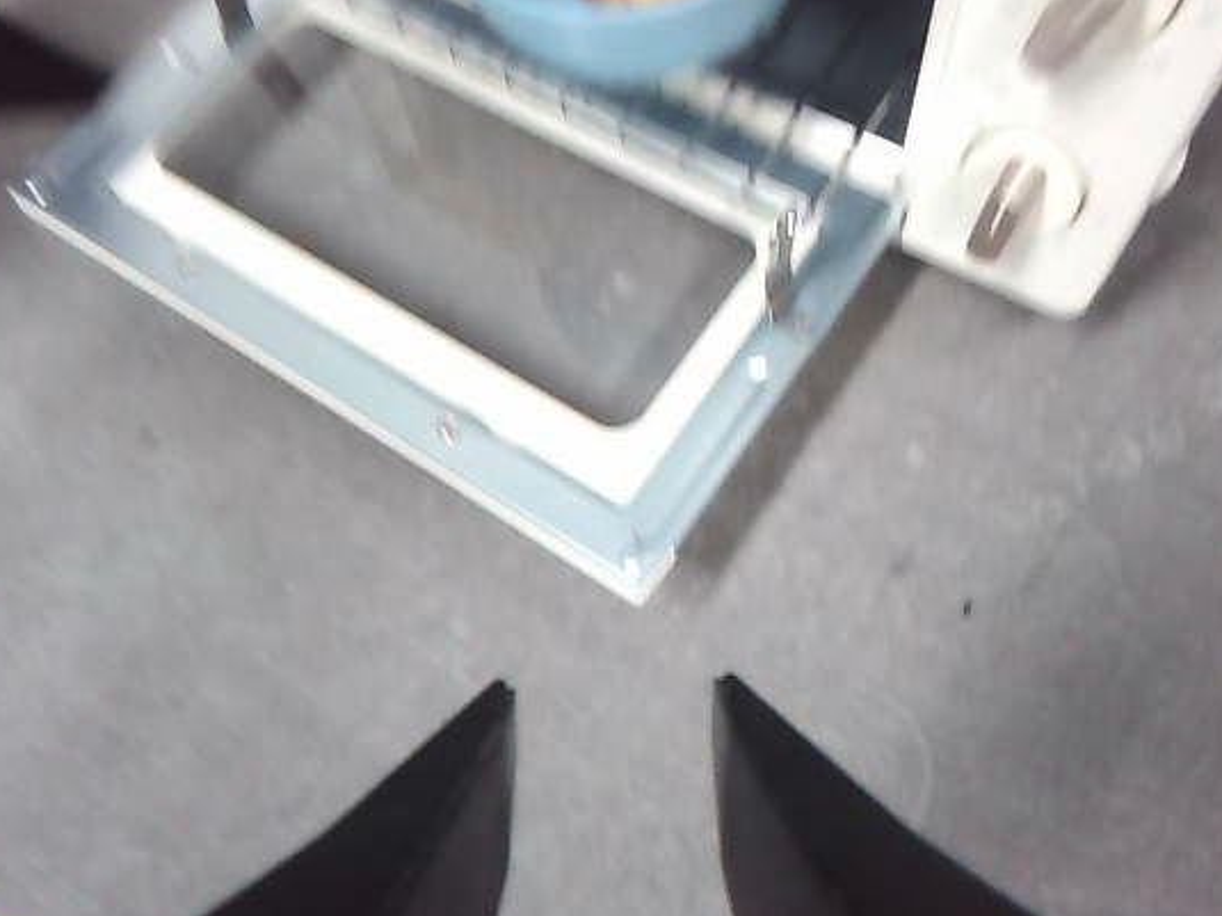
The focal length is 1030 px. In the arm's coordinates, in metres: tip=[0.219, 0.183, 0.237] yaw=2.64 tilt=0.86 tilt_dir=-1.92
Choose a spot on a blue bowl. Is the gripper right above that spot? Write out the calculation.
Blue bowl: at (615, 44)
Spot straight below the gripper: (726, 889)
Error right in the image ≈ -0.015 m
Error up in the image ≈ 0.214 m
Image right, in the arm's axes = (cos(yaw), sin(yaw)) = (cos(2.64), sin(2.64)) = (-0.877, 0.481)
Image up, in the arm's axes = (-sin(yaw), cos(yaw)) = (-0.481, -0.877)
Move = error right * image right + error up * image up = -0.015 * (-0.877, 0.481) + 0.214 * (-0.481, -0.877) = (-0.090, -0.195) m
Target = tip + move = (0.219, 0.183) + (-0.090, -0.195) = (0.129, -0.012) m
Length of the move = sqrt((-0.090)^2 + (-0.195)^2) = 0.215 m
Lined up (within 0.02 m)? 0.215 >= 0.02, so no
